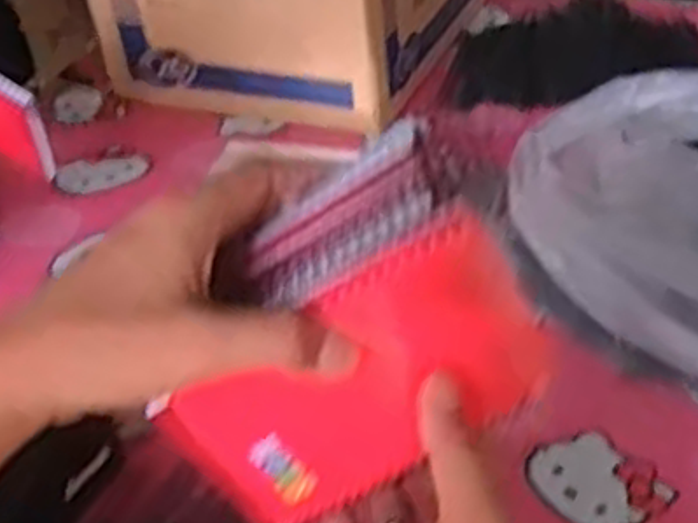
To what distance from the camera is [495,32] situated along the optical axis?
1.220m

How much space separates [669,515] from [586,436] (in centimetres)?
7.6

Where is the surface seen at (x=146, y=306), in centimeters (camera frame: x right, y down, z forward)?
(-6.9, 1.7, 38.8)

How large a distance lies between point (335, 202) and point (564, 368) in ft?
1.105

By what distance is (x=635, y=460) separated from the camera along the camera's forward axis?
665 mm

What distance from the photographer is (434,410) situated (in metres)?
0.391

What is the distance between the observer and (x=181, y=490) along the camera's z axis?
672 millimetres

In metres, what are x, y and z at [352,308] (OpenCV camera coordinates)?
(0.002, 0.017, 0.393)

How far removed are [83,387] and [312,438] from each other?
8.7 cm

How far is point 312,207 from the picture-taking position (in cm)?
43.9

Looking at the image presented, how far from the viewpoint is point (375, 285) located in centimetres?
39.1

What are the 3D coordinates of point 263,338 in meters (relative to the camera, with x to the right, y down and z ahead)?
(-0.029, 0.027, 0.385)

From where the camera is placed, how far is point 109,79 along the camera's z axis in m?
1.143

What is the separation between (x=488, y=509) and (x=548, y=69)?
30.48 inches

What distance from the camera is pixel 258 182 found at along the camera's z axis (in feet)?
1.382

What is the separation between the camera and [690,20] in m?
1.188
